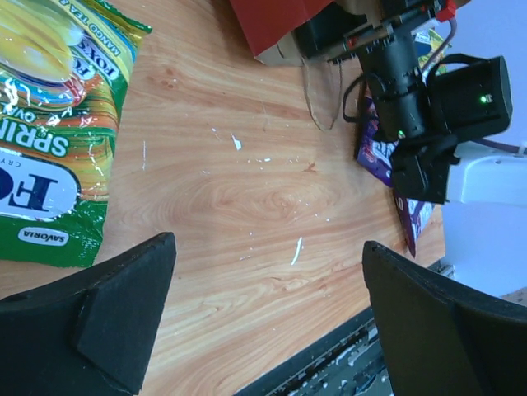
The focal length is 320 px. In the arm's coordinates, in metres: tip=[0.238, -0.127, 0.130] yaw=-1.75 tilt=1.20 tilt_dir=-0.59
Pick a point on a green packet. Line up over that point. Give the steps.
Green packet: pixel (68, 51)
Spot straight below the gripper: (146, 241)
Error right in the picture ~ -0.071 m
Error up in the picture ~ 0.102 m
Picture right, in the arm's axes = (cos(yaw), sin(yaw)) = (cos(-1.75), sin(-1.75)) = (-0.178, -0.984)
Picture up, in the arm's axes = (-sin(yaw), cos(yaw)) = (0.984, -0.178)
Move = error right * picture right + error up * picture up = -0.071 * (-0.178, -0.984) + 0.102 * (0.984, -0.178) = (0.113, 0.052) m
Goal = tip + move = (0.238, -0.127) + (0.113, 0.052) = (0.351, -0.075) m
Length of the move = sqrt(0.113**2 + 0.052**2) = 0.124 m
Lined up to begin with (within 0.02 m)? 0.124 >= 0.02, so no
